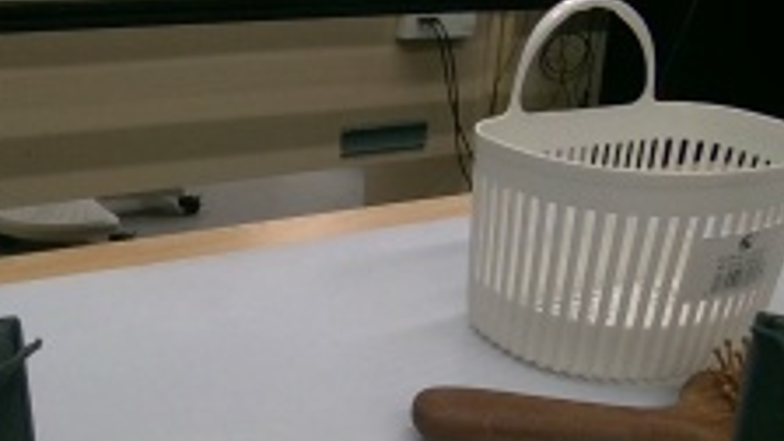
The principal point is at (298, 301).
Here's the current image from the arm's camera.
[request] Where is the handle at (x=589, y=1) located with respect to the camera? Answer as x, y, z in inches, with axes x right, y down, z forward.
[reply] (5.5, -5.7, 14.3)
